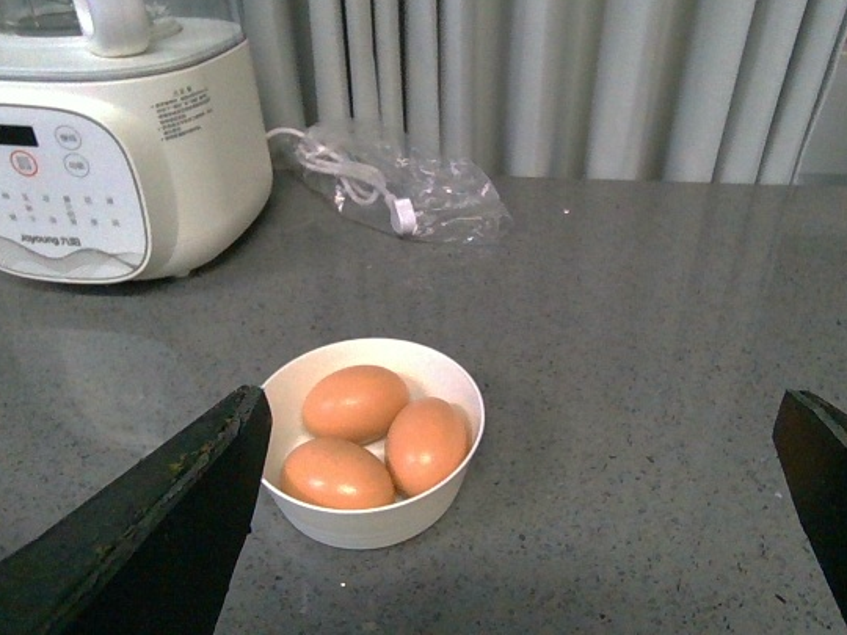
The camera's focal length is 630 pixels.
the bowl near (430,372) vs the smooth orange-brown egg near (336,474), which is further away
the bowl
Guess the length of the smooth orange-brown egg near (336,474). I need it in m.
0.049 m
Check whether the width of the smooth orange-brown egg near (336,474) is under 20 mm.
no
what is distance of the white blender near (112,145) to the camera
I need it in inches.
15.6 in
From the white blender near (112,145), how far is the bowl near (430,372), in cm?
25.1 cm
